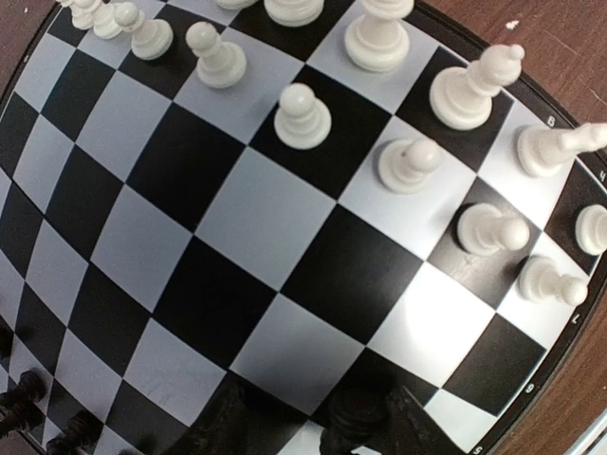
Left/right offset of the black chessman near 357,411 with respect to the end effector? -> Right by 0.012 m
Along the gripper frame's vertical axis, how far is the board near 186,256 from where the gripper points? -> Up by 0.042 m
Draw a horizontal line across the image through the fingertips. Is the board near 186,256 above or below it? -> Above
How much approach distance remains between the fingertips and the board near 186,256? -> 0.020 m
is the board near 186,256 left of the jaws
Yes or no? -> Yes
